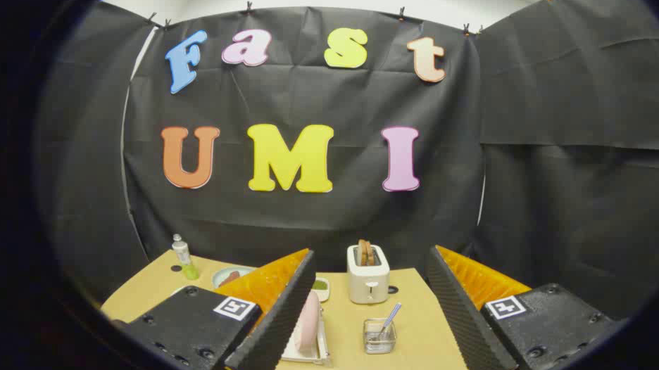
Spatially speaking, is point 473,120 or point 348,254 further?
point 473,120

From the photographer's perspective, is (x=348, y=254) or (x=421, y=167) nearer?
(x=348, y=254)

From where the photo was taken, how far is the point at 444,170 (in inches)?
36.17

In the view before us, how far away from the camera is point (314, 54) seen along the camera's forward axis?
831 millimetres

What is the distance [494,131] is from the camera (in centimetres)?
78.0

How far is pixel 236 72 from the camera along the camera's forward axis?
83.8cm

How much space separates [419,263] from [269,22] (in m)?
1.53

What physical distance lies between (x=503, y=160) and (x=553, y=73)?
49.8cm

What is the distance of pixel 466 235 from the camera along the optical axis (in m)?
0.95

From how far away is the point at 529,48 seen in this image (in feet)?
1.43

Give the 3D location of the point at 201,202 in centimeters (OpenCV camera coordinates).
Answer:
(-59.5, 10.7, 91.4)

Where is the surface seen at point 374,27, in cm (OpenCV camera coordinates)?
(17.3, -85.6, 80.8)

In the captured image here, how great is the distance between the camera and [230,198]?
0.92 metres

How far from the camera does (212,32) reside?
793mm

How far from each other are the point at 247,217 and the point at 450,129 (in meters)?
1.01

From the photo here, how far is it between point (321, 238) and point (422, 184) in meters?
0.51

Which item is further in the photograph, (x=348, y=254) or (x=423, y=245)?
(x=423, y=245)
